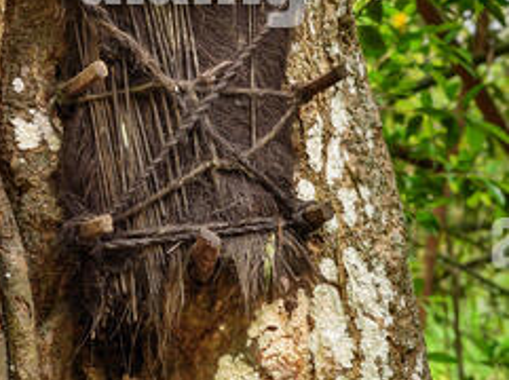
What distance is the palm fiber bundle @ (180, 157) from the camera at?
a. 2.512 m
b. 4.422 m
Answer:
a. 2.512 m
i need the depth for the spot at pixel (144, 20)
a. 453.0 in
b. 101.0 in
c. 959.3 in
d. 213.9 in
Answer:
b. 101.0 in
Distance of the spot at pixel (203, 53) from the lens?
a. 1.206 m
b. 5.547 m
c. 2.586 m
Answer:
c. 2.586 m
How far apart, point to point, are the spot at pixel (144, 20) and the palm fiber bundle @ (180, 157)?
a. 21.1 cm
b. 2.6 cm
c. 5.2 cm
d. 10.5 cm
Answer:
a. 21.1 cm
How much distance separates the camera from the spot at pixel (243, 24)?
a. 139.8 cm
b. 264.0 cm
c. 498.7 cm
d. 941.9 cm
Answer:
b. 264.0 cm
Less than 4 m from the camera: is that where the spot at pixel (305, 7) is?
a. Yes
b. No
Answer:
a. Yes
